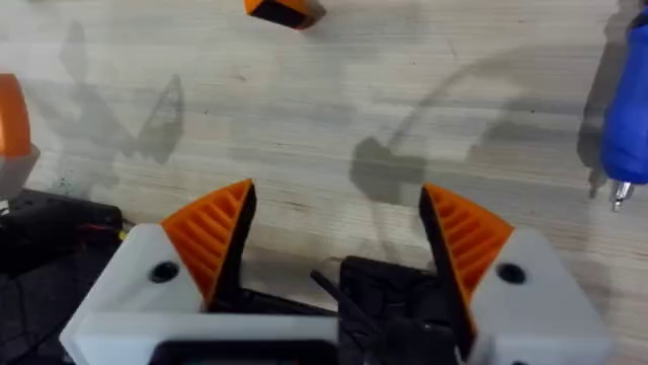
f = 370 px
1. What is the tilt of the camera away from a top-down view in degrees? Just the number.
25
